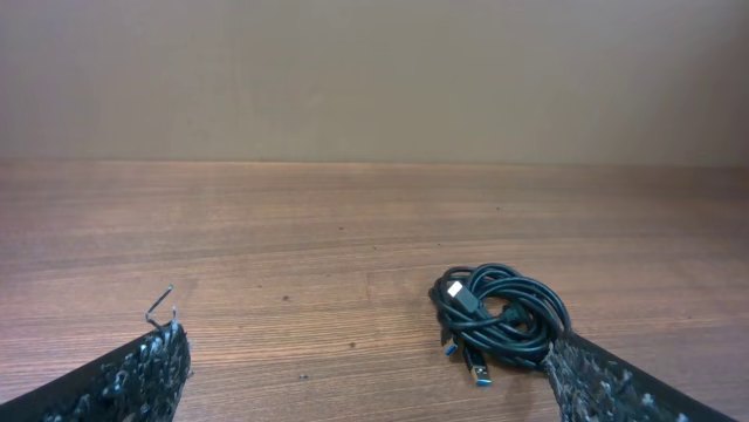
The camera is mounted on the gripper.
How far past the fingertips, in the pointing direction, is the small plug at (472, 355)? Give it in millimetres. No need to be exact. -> Still 153 mm.
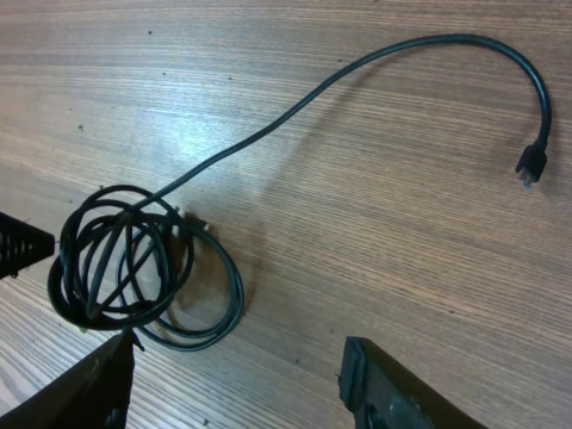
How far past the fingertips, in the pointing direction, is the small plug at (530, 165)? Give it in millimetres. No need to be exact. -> Still 169 mm.
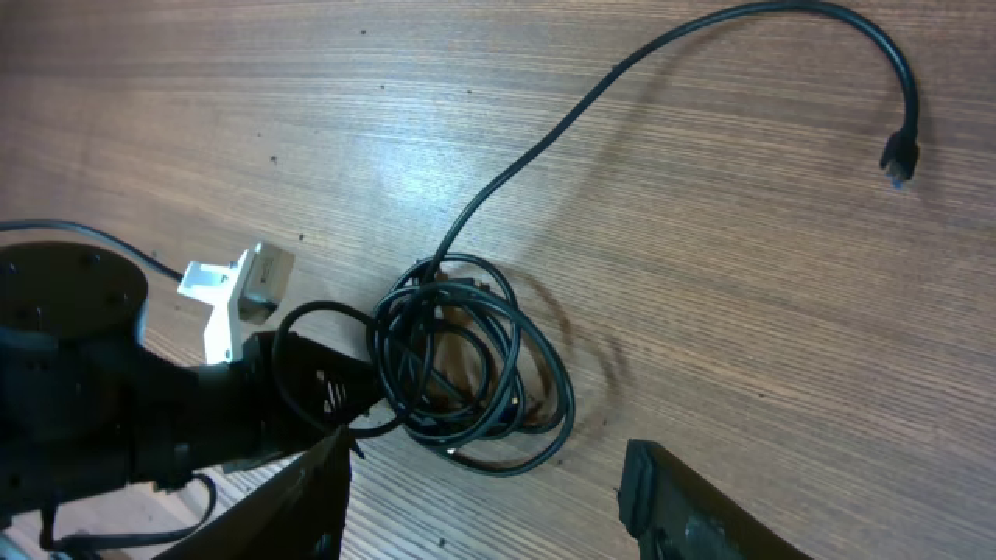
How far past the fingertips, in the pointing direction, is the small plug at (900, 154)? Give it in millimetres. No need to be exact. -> Still 187 mm.
